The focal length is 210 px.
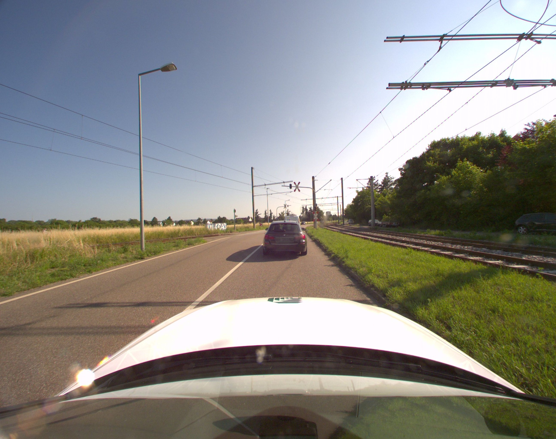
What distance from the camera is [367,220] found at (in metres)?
57.3

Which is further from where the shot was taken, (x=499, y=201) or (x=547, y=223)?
(x=499, y=201)

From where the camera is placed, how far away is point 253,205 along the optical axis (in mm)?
35774

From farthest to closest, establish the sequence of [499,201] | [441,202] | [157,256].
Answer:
[441,202] > [499,201] > [157,256]

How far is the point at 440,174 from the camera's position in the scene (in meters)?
24.8

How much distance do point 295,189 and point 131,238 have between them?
17489 millimetres

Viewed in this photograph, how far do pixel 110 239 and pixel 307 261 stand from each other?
16.4 meters

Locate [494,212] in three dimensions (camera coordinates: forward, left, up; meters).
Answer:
(18.54, -18.96, 0.48)

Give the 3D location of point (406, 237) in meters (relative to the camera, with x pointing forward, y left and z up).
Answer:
(14.59, -8.74, -1.33)

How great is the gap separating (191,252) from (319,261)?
6.13 m

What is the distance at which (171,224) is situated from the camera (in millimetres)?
21814

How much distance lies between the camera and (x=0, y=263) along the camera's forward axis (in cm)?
555

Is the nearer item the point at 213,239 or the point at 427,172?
the point at 213,239

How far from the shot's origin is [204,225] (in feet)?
83.9

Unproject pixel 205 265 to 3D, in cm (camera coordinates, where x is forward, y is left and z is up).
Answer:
(694, 255, -156)

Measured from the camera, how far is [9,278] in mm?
4937

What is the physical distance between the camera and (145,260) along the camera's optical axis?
802 cm

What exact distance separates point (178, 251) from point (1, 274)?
17.2ft

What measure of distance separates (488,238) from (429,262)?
412 inches

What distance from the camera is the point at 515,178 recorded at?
18.0 m

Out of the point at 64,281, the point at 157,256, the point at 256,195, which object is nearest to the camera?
the point at 64,281

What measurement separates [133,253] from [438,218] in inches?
1197

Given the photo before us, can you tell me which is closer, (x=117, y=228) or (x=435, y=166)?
(x=117, y=228)
